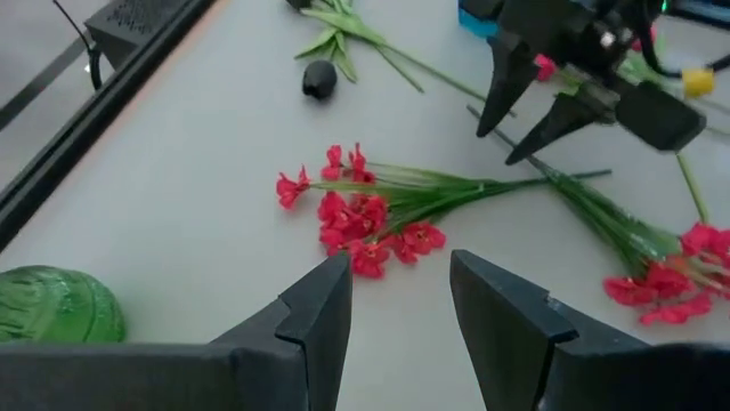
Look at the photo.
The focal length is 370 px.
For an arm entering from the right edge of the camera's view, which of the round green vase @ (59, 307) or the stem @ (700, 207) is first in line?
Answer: the stem
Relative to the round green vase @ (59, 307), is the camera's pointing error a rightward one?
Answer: yes
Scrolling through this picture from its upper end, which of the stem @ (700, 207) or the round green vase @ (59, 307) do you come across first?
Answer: the stem
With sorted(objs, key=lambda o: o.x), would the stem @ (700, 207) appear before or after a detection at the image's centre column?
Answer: after
